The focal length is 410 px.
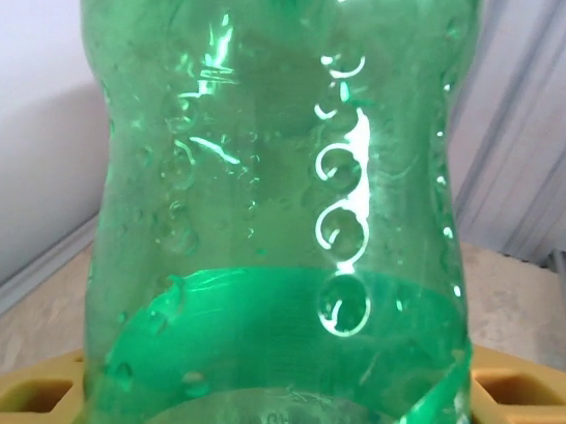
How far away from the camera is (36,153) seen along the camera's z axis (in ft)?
1.93

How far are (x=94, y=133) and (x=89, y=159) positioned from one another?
47 millimetres

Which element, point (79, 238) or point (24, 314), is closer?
point (24, 314)

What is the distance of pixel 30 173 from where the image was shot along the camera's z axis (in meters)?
0.59

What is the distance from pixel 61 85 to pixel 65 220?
0.23 m

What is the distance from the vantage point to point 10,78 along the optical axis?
50.9 cm

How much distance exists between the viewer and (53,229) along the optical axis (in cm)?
67.1

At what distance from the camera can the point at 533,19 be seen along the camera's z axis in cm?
58.8

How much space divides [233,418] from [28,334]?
556 mm

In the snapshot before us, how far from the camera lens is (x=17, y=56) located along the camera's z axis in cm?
50.6

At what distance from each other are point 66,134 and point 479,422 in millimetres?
695

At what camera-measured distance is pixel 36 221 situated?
0.63 m

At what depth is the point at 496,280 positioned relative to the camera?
67.1 cm

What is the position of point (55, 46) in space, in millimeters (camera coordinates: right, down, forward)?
(-325, -237, 554)

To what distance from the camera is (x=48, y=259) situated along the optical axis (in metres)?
0.58

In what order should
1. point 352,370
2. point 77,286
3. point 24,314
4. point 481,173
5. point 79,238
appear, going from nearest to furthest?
point 352,370, point 24,314, point 77,286, point 79,238, point 481,173

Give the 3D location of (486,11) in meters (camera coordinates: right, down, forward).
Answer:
(0.303, -0.298, 0.603)

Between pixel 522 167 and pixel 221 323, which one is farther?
pixel 522 167

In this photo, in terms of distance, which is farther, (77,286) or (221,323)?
(77,286)

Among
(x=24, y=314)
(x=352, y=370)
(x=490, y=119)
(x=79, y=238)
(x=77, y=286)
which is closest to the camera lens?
(x=352, y=370)

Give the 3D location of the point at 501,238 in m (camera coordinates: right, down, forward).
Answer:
(0.415, 0.051, 0.785)

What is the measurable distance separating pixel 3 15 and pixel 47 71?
93mm

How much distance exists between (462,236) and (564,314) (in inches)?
8.85
